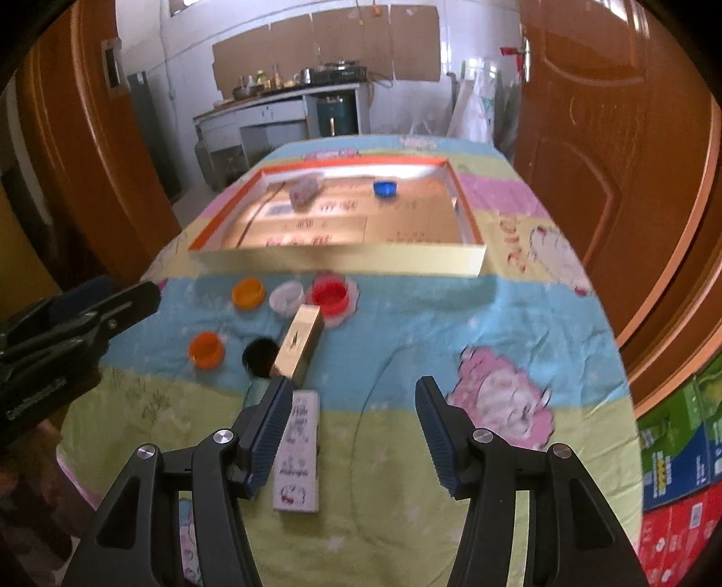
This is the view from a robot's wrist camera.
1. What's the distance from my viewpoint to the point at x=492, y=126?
Relative to the camera, the point at x=492, y=126 sits at a depth of 109.2 centimetres.
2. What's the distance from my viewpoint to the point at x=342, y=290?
Relative to the camera, the point at x=342, y=290 sits at a depth of 22.6 centimetres.
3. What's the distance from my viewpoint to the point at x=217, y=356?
Relative to the camera, the point at x=217, y=356 sits at a depth of 19.9 centimetres.
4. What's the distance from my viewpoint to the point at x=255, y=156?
Relative to the camera, the point at x=255, y=156 sits at a depth of 173.9 centimetres.
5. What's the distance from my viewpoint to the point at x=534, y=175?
Relative to the camera, the point at x=534, y=175 sits at a depth of 72.6 centimetres.
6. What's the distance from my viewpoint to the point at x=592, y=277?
Relative to the camera, the point at x=592, y=277 sits at a depth of 47.6 centimetres.
